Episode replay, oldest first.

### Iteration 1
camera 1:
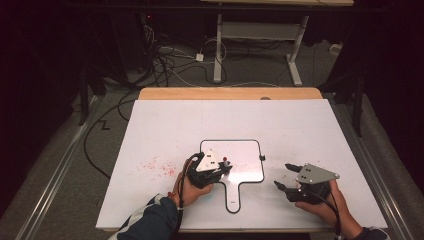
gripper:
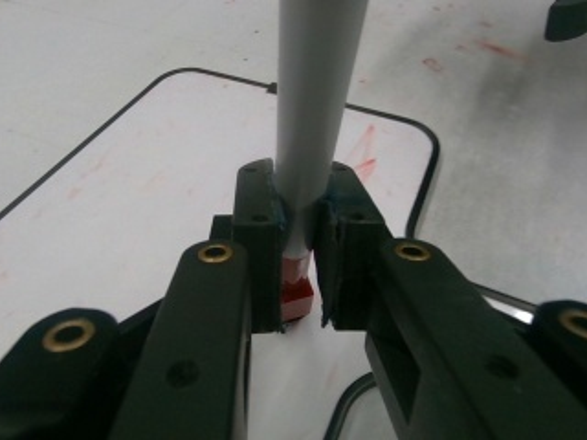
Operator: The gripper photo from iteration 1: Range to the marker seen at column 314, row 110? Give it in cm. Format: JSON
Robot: {"value_cm": 7.6}
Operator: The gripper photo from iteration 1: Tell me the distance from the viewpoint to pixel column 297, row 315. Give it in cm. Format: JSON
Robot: {"value_cm": 13.1}

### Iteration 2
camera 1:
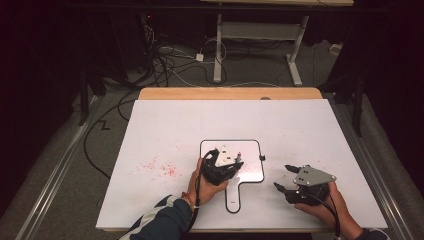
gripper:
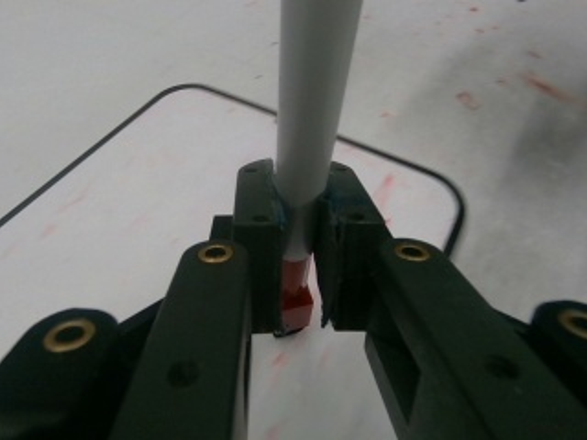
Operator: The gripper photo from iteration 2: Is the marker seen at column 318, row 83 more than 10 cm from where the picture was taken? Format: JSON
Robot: {"value": false}
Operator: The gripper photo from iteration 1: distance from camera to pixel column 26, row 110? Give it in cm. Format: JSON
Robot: {"value_cm": 21.7}
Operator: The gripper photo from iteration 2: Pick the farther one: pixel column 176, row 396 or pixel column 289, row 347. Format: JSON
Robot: {"value": "pixel column 289, row 347"}
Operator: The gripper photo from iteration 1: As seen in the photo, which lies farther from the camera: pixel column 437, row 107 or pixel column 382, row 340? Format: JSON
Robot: {"value": "pixel column 437, row 107"}
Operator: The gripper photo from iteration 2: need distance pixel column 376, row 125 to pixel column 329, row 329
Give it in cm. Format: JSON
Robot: {"value_cm": 11.2}
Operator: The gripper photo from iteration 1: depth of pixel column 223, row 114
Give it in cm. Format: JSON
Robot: {"value_cm": 20.7}
